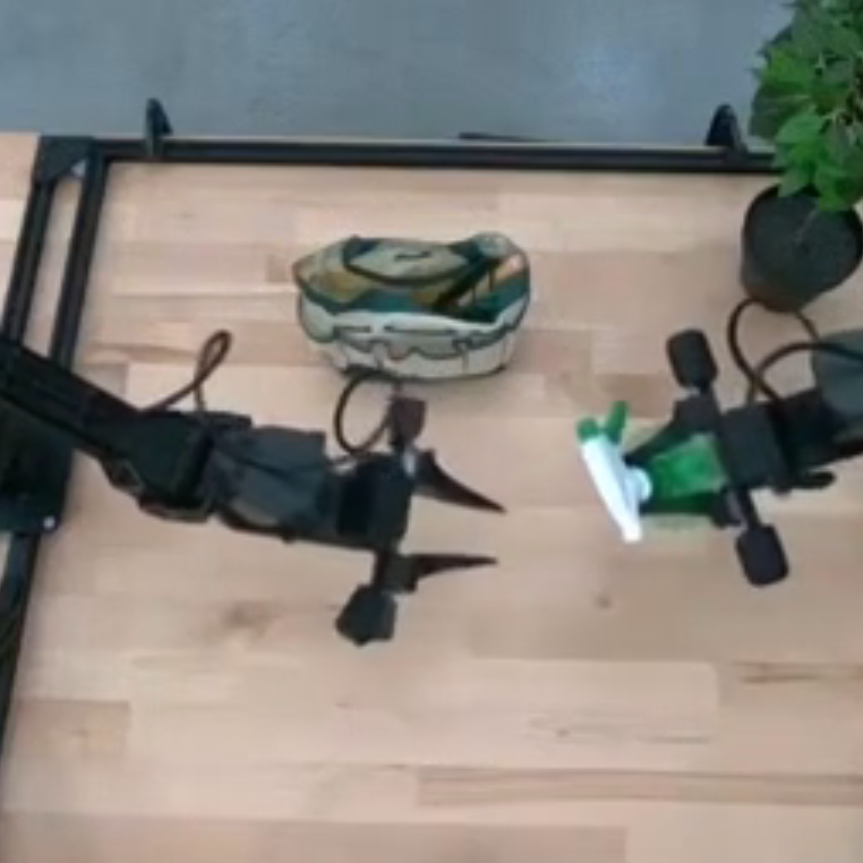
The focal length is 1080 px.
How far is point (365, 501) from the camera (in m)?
0.77
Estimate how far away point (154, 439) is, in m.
0.78
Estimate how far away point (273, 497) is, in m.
0.72
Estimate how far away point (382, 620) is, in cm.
78.6
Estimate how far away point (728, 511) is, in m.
0.78
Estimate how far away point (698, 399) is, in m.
0.78
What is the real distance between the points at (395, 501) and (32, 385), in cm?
25.6
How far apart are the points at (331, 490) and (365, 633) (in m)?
0.11
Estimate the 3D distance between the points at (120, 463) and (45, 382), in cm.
8.2
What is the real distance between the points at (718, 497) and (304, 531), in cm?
30.3
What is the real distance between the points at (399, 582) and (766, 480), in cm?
27.9
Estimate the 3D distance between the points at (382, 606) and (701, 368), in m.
0.29
